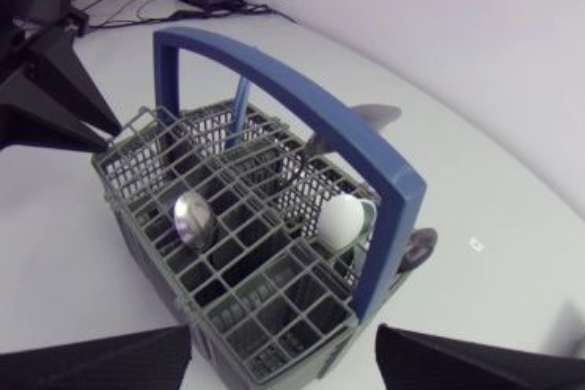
(1) Can you measure the metal spoon at (x=192, y=216) to the blue handle at (x=318, y=110)? Roughly is fine.
Solution: 92 mm.
(2) Distance from camera: which is greater, the white spoon at (x=342, y=220) or the blue handle?
Solution: The white spoon.
(3) The metal spoon at (x=192, y=216) is how far from the camera? Roughly is fine.
Solution: 190 mm.
(4) Let me know the length of the metal spoon at (x=192, y=216). Roughly is fine.
Solution: 33 mm.
